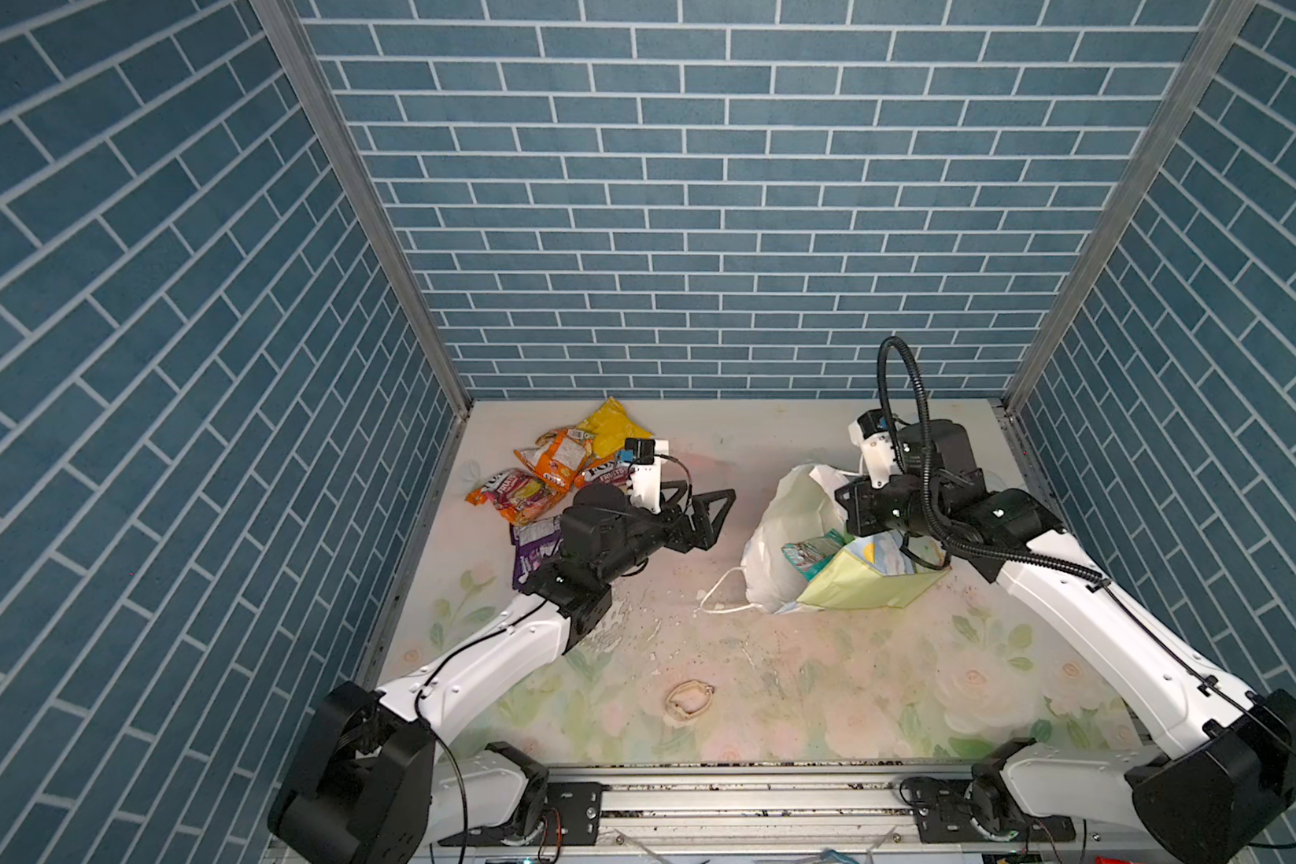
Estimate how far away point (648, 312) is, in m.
1.117
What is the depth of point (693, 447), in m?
1.173
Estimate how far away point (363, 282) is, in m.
0.963
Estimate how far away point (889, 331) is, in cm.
115.5
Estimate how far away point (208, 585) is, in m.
0.647
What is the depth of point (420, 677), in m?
0.470
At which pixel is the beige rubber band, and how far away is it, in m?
(677, 714), 0.820 m
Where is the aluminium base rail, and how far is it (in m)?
(681, 806), 0.769 m
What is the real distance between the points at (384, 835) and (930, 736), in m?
0.685
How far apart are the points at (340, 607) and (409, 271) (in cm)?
58.3
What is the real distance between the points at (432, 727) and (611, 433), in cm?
75.2
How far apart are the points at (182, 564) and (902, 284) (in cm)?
110.1
